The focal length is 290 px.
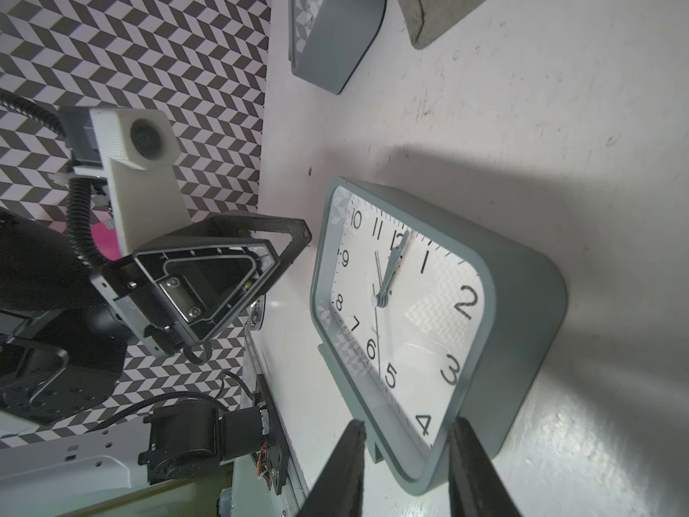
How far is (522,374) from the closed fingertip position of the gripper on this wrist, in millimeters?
49

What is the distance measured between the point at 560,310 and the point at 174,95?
67.7 cm

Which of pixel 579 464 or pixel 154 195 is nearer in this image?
pixel 579 464

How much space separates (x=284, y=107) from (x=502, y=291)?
44.5 cm

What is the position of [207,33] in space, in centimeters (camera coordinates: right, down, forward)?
(-24.1, -37.9, 57.9)

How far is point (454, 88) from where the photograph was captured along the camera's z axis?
14.6cm

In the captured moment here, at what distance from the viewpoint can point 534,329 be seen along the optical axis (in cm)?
8.9

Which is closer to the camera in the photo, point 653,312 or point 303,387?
point 653,312

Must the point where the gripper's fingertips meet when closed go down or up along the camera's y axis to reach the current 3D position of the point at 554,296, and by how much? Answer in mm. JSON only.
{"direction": "up", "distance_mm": 42}

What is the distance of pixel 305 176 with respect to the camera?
1.162 feet

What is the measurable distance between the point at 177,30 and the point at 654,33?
0.688m

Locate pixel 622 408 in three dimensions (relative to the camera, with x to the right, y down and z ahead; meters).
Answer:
(0.087, 0.044, 0.078)

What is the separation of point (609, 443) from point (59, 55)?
0.757 meters

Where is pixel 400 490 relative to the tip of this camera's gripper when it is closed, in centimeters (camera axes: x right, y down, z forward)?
(1.7, 8.4, 8.6)

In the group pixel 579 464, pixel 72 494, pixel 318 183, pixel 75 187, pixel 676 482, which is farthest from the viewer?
pixel 72 494

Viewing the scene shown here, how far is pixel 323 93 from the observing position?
12.25 inches

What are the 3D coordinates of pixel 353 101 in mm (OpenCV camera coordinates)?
(10, -124, 252)

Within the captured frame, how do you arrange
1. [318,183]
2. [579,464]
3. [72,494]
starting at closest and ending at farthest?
[579,464] < [318,183] < [72,494]

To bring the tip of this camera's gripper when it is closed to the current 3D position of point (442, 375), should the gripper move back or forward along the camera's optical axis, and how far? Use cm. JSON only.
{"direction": "forward", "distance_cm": 2.1}

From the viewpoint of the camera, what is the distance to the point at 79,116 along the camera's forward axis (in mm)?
197

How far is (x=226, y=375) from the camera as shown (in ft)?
2.280

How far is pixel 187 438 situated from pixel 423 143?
0.415m

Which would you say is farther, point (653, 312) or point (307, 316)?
point (307, 316)

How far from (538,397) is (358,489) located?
0.252 feet

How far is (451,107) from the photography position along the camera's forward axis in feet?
0.481

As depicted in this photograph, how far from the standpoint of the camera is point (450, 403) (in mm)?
89

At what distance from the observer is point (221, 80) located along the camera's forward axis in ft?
1.962
